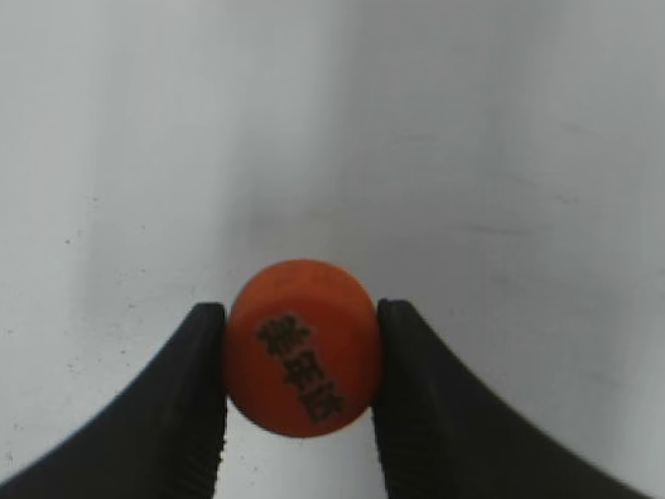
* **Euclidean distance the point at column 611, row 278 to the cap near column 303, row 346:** 8.2 centimetres
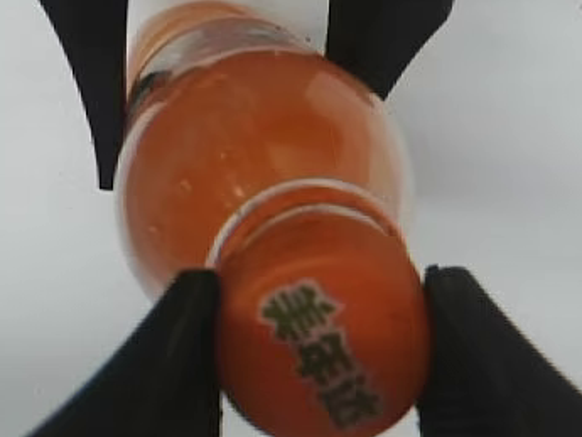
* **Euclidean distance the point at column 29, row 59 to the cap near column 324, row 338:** 25.3 centimetres
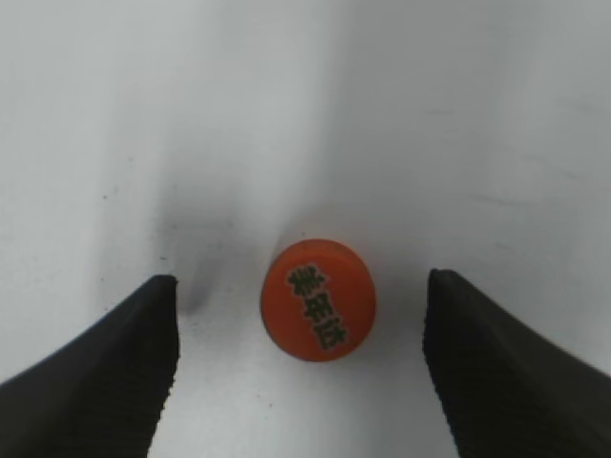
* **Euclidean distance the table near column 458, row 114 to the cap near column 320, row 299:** 5.7 centimetres
